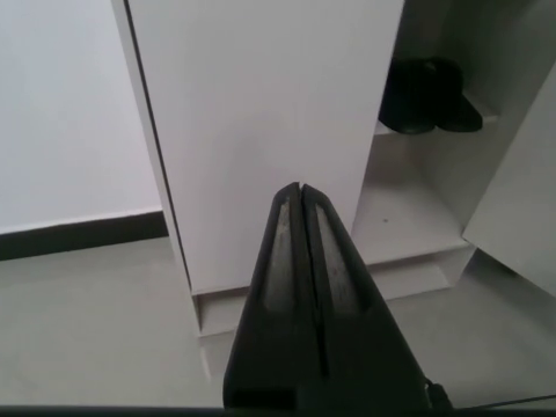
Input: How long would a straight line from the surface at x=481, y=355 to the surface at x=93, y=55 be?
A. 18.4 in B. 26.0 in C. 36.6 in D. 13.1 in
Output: C
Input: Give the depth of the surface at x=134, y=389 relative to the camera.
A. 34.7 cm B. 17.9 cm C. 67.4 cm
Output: C
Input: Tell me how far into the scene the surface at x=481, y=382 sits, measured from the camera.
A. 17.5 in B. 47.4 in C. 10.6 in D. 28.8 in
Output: D
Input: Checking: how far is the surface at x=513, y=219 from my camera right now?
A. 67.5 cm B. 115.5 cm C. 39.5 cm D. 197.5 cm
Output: A
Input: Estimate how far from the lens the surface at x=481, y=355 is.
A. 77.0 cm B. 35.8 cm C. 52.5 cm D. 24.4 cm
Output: A
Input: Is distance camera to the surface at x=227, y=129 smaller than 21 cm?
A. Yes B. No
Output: B
